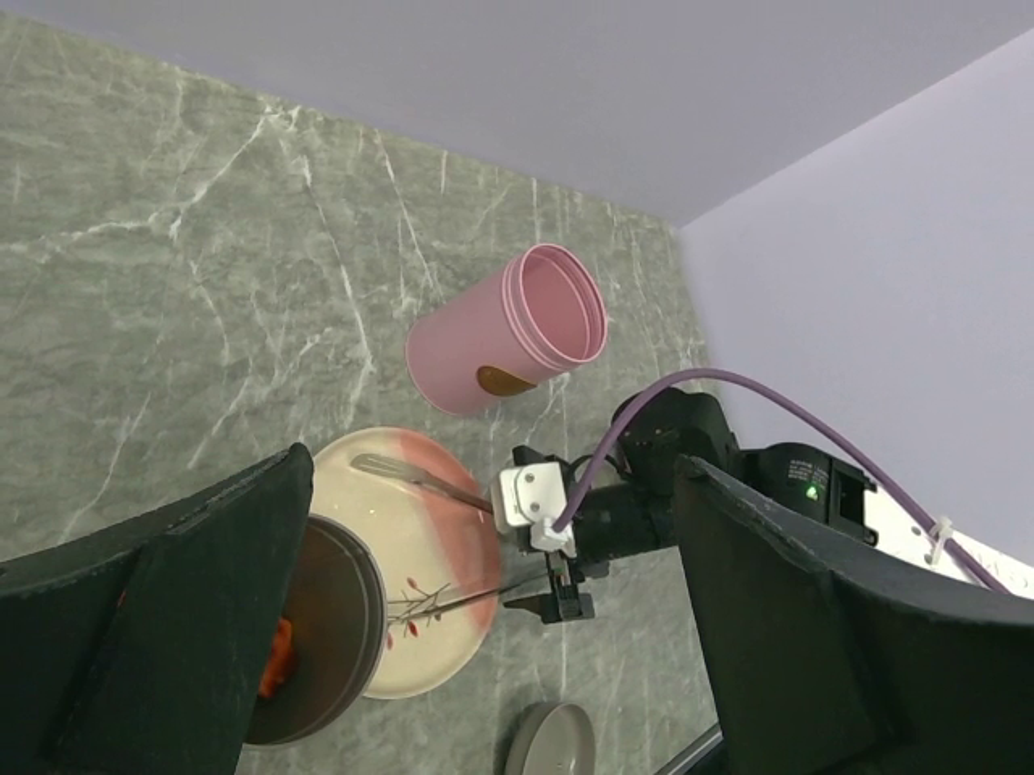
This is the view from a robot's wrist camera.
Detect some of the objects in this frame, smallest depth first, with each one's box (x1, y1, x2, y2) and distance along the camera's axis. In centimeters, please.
- dark gray bowl: [246, 515, 386, 749], 33.5 cm
- fork: [351, 454, 493, 515], 51.9 cm
- pink cup: [406, 244, 607, 415], 58.8 cm

